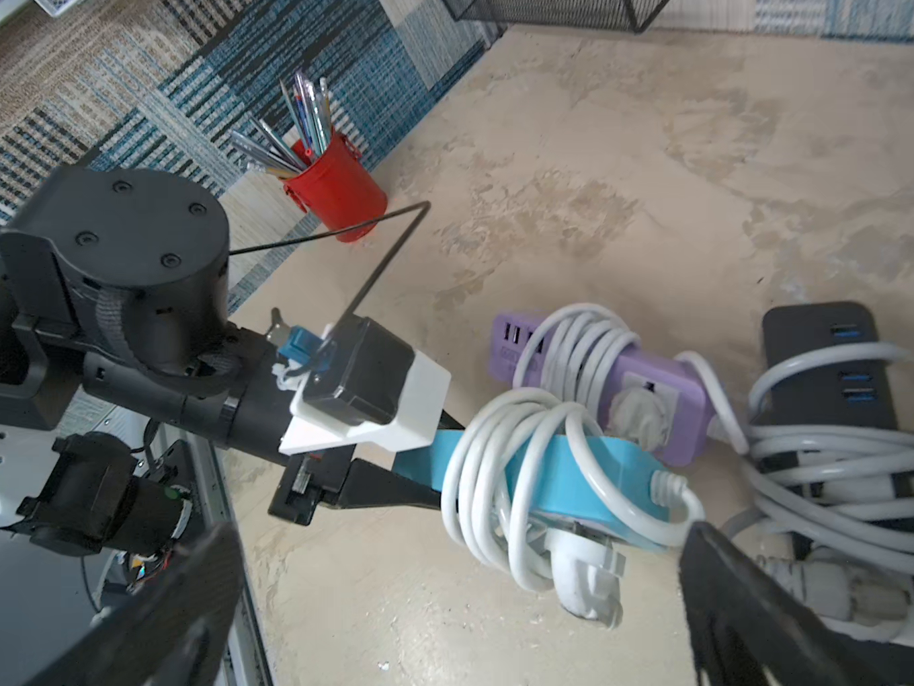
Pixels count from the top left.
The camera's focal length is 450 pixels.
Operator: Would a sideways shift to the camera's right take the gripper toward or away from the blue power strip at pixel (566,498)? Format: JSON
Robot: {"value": "toward"}
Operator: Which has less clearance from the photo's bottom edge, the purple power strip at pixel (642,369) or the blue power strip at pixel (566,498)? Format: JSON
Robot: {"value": "the blue power strip"}
